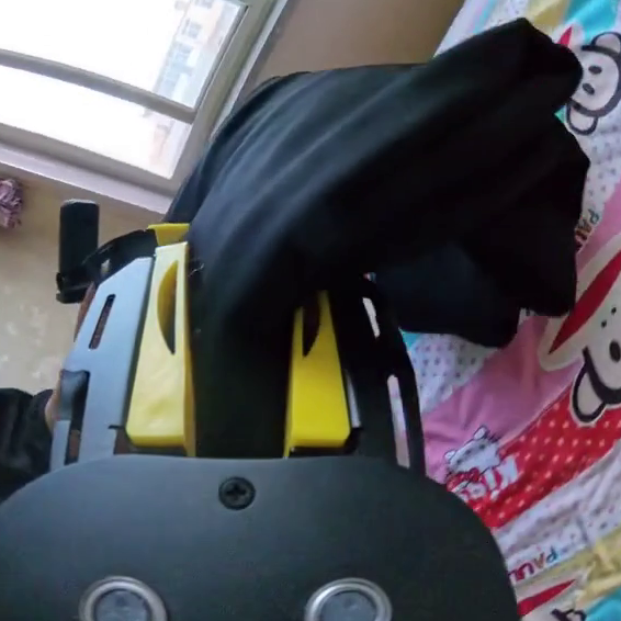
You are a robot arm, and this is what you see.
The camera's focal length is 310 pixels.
### Depth of the spot at (x=112, y=511) from the viewer (cm)? Just the number.
4.0

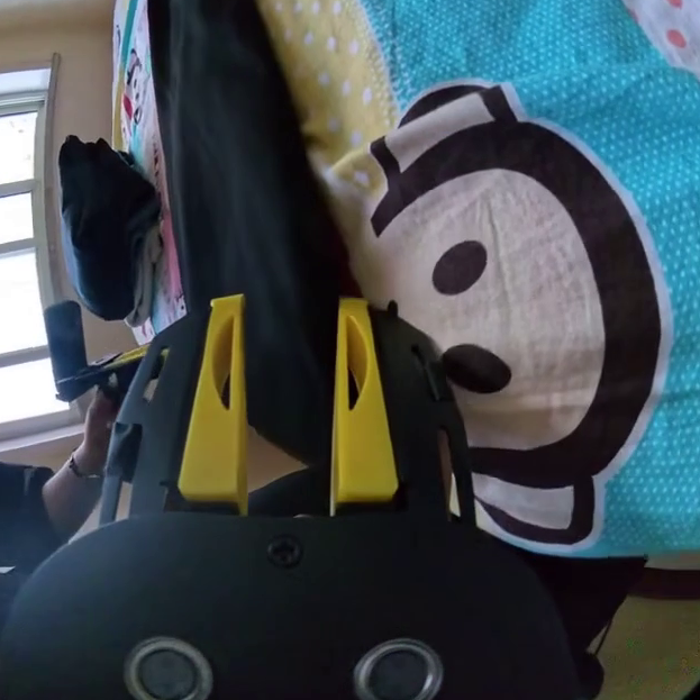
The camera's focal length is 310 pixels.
### Depth of the spot at (x=241, y=524) from the viewer (cm)? Just the number.
5.0

